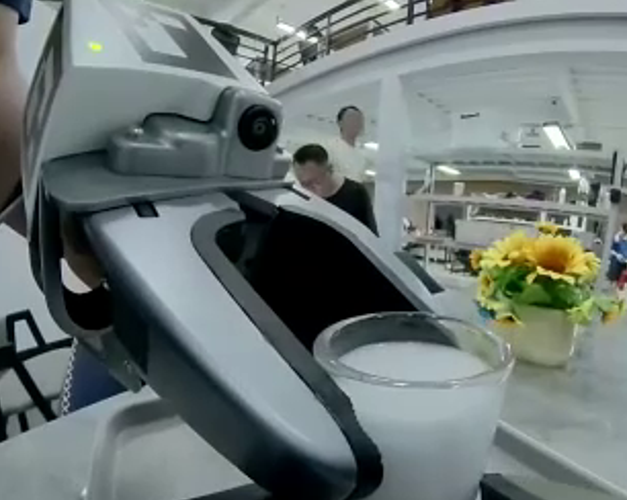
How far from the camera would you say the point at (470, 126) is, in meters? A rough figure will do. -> 2.35 m or so.
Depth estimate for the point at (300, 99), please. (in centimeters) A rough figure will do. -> Somewhere near 403 cm.
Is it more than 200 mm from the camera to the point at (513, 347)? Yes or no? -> yes
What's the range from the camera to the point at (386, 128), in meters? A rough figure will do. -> Close to 3.03 m.
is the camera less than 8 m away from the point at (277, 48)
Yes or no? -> yes
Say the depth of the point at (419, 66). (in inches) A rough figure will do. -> 106 in or so.
